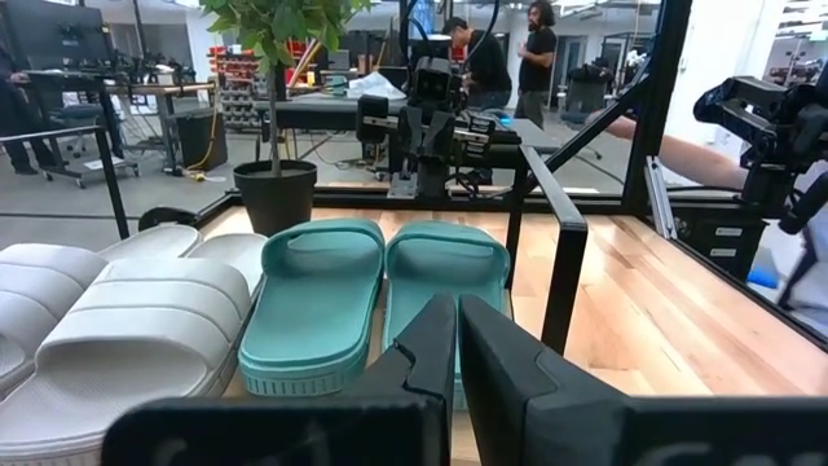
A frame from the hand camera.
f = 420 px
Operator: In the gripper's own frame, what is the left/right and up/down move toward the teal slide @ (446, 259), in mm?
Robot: right: 14, down: 82
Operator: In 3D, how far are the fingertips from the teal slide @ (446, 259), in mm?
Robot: 242
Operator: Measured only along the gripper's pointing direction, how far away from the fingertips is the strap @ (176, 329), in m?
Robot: 0.130
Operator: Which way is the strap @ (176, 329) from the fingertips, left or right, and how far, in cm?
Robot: left: 16.3
